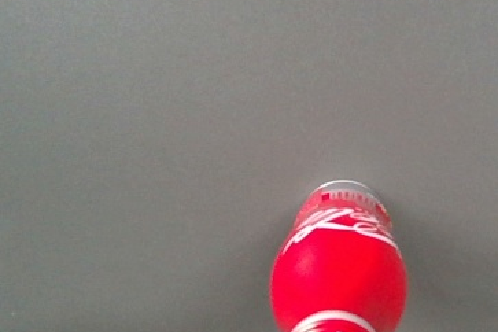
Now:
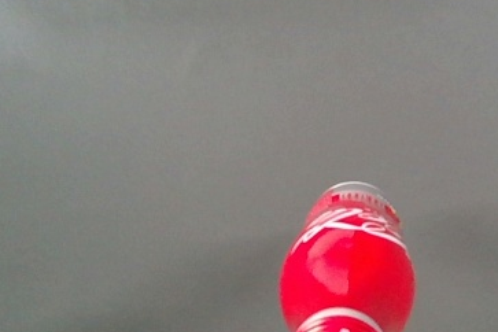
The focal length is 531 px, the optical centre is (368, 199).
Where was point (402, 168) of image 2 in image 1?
[477, 30]
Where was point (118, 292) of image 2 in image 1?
[17, 234]
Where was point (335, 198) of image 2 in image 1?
moved
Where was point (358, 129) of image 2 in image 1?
out of view
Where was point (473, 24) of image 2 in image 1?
out of view
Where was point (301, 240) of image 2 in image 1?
moved
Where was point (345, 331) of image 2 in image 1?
moved
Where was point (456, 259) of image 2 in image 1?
out of view
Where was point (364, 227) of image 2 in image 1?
moved
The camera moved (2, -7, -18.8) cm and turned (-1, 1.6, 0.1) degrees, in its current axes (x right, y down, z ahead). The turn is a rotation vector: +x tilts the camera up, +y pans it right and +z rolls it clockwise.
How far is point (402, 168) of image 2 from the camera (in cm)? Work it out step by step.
In image 1: (477, 30)
Lens distortion: small
Corrected for the turn = (477, 30) rotated by (1, -1.6, -0.1) degrees = (462, 20)
Shift in y = 20 - 168 = -148 px
Pixels from centre = 20 - 199 = -179 px
Depth = (focal length · move down - pixels from centre · move ahead) / shift = (531 · (-7) - (-179) · (-18.8)) / (-148) = (-3717 - 3365.2) / (-148) = -7082.2 / (-148) = 47.9 cm
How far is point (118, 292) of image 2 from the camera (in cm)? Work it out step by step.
In image 1: (17, 234)
Lens distortion: small
Corrected for the turn = (17, 234) rotated by (1, -1.6, -0.1) degrees = (-4, 226)
Shift in x = -4 - 118 = -122 px
Pixels from centre = -4 - 368 = -372 px
Depth = (focal length · move right - pixels from centre · move ahead) / shift = (531 · 2 - (-372) · (-18.8)) / (-122) = (1062 - 6993.6) / (-122) = -5931.6 / (-122) = 48.6 cm
